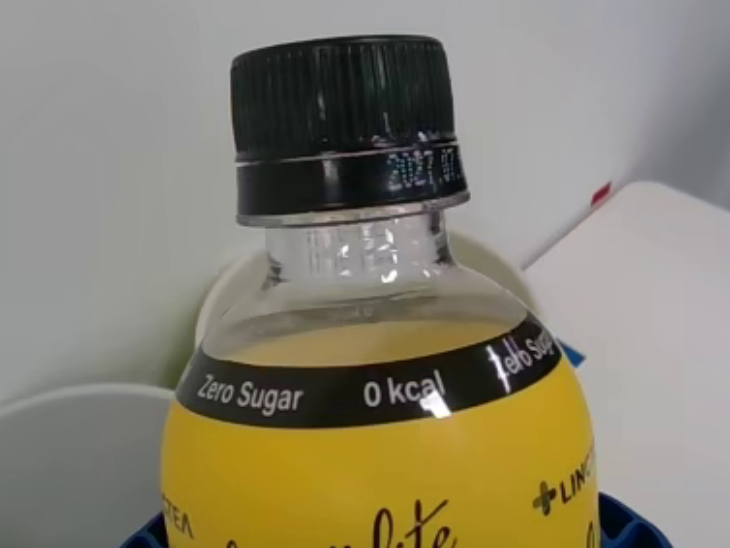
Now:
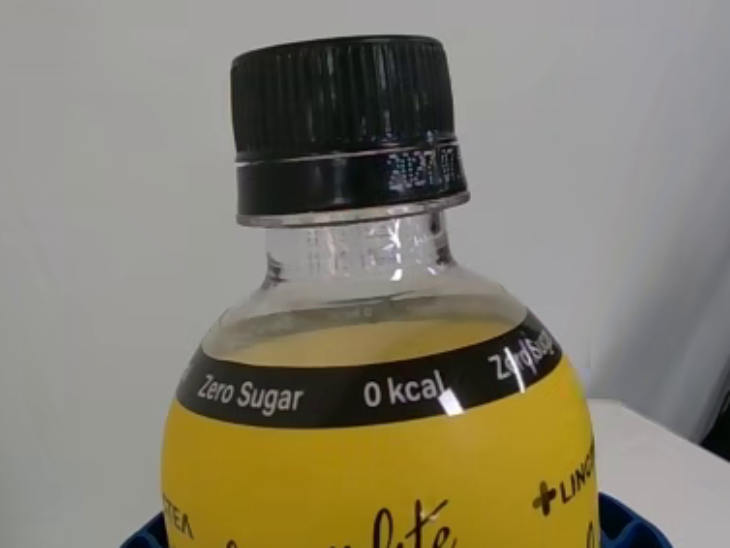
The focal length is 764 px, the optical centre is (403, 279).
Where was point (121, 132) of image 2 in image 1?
out of view
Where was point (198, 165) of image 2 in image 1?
out of view
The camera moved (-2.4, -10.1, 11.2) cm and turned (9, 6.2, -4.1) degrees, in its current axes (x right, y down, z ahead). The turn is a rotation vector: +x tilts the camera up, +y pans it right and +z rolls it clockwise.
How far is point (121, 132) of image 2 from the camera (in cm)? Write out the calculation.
Match in image 1: out of view, so can't triangulate
Depth ~ 25.8 cm
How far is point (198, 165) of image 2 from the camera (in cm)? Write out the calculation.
Match in image 1: out of view, so can't triangulate
Depth ~ 28.9 cm
